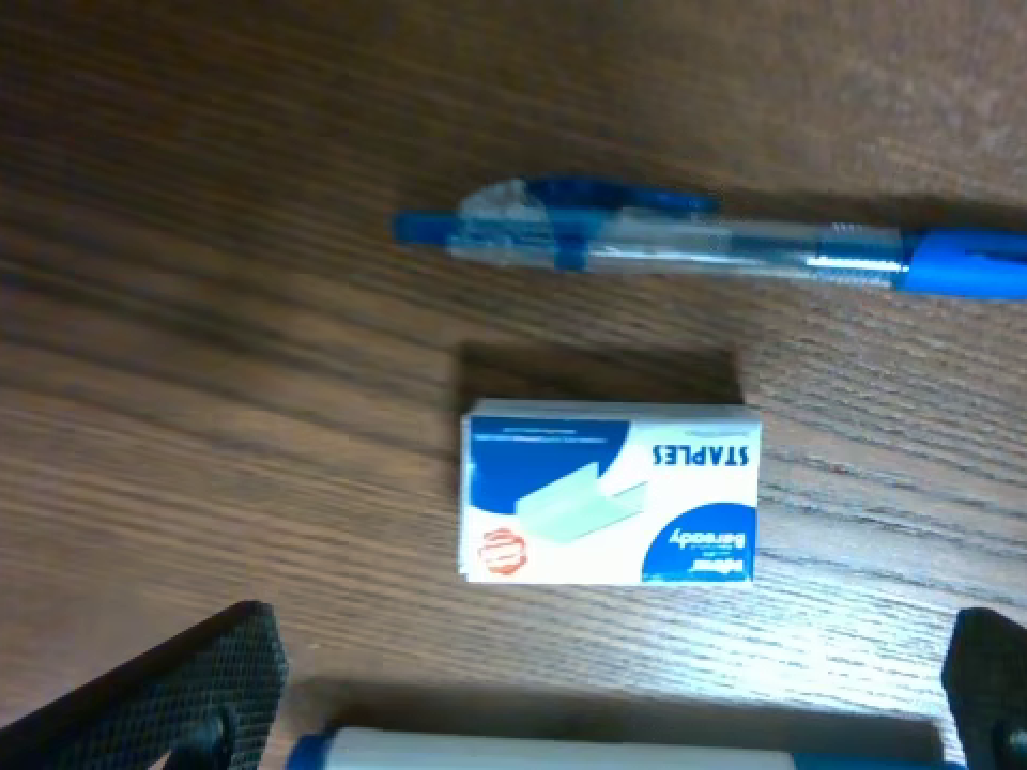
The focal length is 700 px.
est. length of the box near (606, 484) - 2 in.
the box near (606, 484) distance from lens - 5 in.
